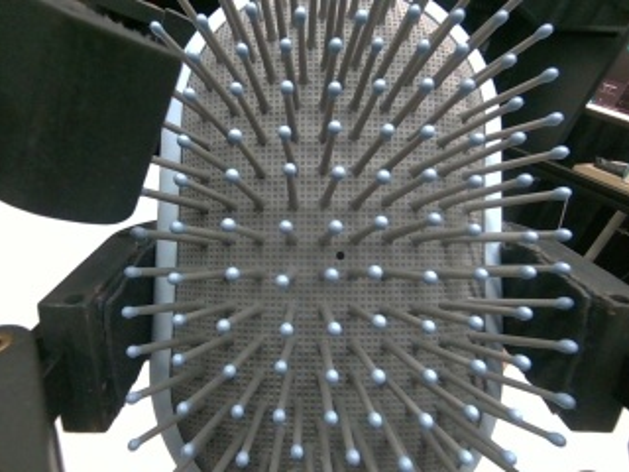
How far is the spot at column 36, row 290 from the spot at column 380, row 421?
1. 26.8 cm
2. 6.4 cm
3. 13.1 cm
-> 1.
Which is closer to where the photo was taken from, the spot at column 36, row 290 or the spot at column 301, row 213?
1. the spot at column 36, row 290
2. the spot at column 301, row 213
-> 2.
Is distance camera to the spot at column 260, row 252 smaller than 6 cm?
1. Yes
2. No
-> 2.
